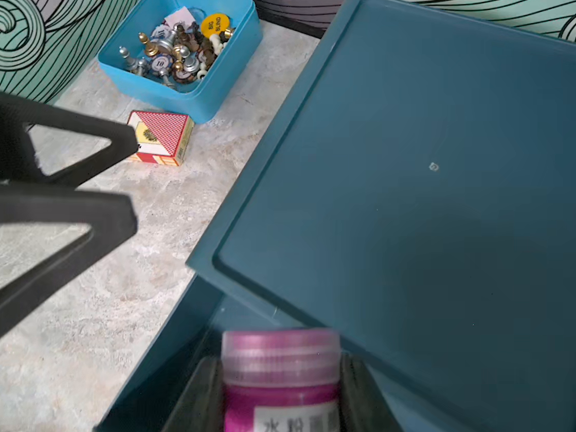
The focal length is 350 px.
Question: From where this photo was taken, how far away is the small card box near (161, 138) (millimeters)? Digits only.
Answer: 458

Question: Between the small card box near (161, 138) and the magenta paint can near (280, 401), how far is it (millimeters)? Digits only.
Answer: 438

Question: Checking: how far is the magenta paint can near (280, 401) from my camera right now (millimeters)? Digits only.
Answer: 79

Question: Pixel (219, 91) is how far from the camera (millimeters)? Digits only.
Answer: 471

Question: is pixel (201, 50) more distant from the lens than pixel (357, 250)
Answer: yes

Question: Checking: how far is pixel (284, 275) from my camera right now (millimeters)? Digits only.
Answer: 176

